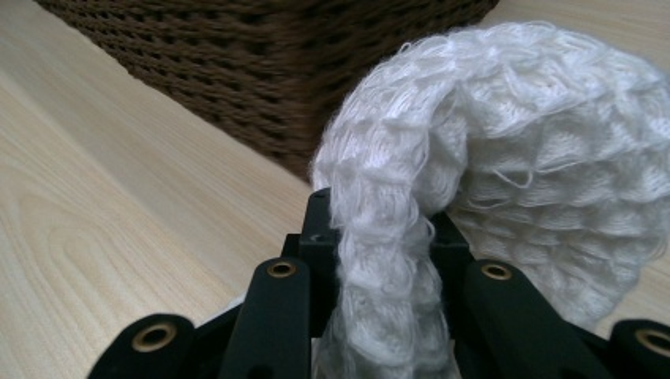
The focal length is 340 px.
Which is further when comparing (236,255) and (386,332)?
(236,255)

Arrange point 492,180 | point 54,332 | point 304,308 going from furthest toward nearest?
point 54,332
point 492,180
point 304,308

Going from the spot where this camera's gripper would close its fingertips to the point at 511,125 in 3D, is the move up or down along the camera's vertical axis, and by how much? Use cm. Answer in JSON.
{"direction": "up", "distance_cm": 2.2}

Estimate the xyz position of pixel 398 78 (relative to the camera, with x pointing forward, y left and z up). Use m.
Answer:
(0.075, -0.014, 0.025)

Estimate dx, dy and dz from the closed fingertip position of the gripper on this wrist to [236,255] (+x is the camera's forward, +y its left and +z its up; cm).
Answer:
(5.2, 5.6, -2.3)

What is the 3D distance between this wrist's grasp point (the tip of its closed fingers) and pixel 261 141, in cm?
10.3

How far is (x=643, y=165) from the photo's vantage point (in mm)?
72

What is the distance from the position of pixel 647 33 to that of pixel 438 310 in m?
0.296

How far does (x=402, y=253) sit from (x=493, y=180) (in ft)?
0.104

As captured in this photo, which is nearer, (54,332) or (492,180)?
(492,180)

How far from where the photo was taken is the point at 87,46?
291 millimetres

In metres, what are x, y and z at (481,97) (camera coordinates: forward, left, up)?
(0.071, -0.031, 0.020)

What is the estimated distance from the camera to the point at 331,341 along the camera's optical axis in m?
0.077

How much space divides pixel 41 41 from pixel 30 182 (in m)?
0.179

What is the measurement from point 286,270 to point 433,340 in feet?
0.111

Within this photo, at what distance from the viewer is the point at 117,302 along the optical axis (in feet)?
0.505

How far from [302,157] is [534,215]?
118 mm

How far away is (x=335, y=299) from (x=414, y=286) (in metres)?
0.019

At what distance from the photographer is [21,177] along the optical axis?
0.205m

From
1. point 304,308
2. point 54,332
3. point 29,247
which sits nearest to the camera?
point 304,308

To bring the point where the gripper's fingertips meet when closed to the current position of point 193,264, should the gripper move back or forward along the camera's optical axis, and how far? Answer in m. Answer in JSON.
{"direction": "forward", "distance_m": 0.050}

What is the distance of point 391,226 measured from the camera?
2.71 inches

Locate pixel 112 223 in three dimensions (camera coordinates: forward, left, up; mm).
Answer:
(180, 117, -17)

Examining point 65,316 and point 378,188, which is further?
point 65,316

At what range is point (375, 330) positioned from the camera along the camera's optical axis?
0.218ft

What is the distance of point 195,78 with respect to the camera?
196mm

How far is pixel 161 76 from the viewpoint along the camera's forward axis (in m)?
0.226
